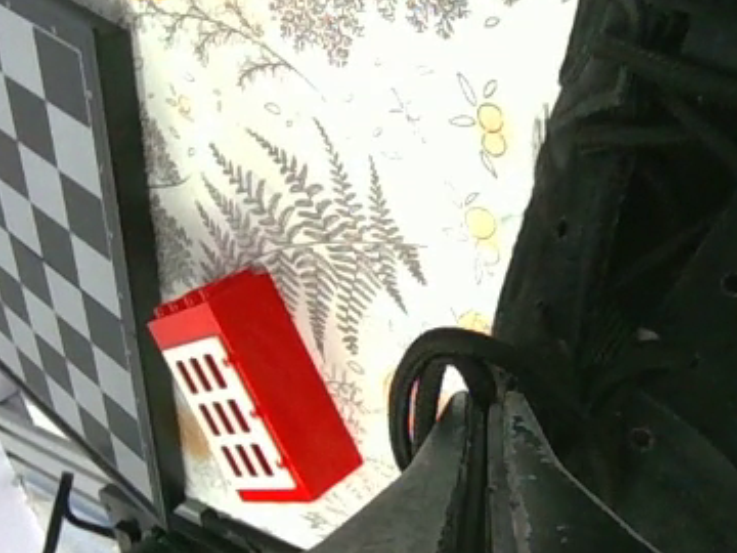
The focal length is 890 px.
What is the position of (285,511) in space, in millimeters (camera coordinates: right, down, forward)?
(-43, 125, 478)

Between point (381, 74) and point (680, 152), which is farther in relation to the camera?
point (381, 74)

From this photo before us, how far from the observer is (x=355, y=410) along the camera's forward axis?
386mm

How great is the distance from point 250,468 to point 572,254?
0.948 feet

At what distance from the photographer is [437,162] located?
0.288 metres

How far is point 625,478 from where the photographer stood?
0.141 meters

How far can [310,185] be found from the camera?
0.343 meters

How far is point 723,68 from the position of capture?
128 millimetres

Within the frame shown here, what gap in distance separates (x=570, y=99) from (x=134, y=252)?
1.061ft

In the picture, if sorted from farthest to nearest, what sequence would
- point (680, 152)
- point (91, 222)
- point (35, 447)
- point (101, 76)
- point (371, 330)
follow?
1. point (35, 447)
2. point (91, 222)
3. point (101, 76)
4. point (371, 330)
5. point (680, 152)

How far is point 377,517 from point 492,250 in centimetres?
20.2

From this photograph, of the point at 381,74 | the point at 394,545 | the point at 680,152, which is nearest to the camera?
the point at 394,545

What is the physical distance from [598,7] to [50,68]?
1.047ft

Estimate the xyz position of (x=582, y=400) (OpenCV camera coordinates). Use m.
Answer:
(0.035, 0.020, 0.140)

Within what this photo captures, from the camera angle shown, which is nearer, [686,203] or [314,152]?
[686,203]

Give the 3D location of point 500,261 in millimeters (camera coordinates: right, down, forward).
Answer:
(43, -5, 285)

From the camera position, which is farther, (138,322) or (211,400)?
(138,322)

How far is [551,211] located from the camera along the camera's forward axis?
5.73 inches

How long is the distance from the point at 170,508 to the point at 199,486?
3.1cm

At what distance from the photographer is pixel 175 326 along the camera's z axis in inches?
15.74

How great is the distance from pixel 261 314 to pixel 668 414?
0.866 ft

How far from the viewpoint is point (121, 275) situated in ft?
1.454

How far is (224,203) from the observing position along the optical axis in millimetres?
393
